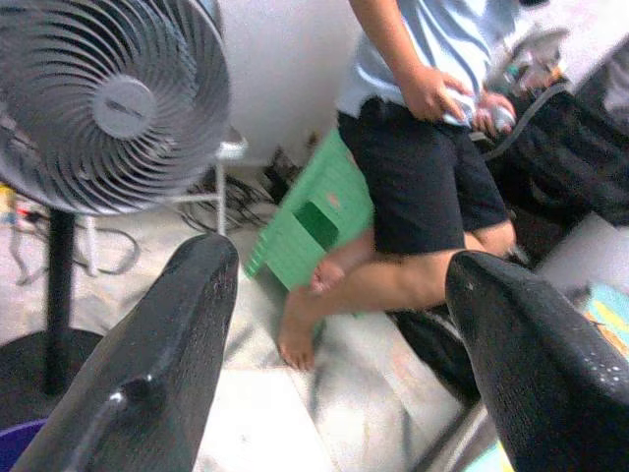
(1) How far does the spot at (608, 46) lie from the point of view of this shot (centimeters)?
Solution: 112.9
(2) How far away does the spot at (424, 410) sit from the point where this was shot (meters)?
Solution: 1.140
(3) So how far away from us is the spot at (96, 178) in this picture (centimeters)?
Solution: 40.9
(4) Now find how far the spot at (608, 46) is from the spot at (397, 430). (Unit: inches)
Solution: 48.2
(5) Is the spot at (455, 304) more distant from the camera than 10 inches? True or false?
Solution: false
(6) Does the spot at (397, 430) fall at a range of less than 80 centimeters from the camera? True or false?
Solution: false
